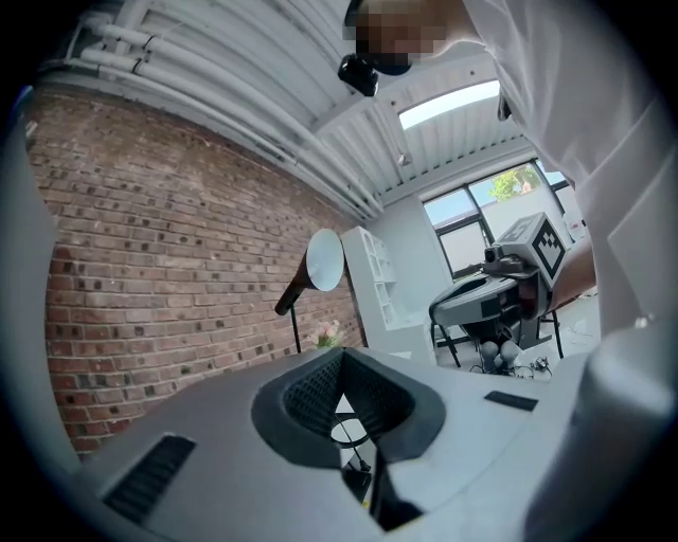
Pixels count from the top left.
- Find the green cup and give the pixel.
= No green cup in view
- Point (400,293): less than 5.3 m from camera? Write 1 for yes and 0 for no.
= 1
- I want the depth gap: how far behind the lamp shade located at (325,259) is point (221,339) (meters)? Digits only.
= 0.22
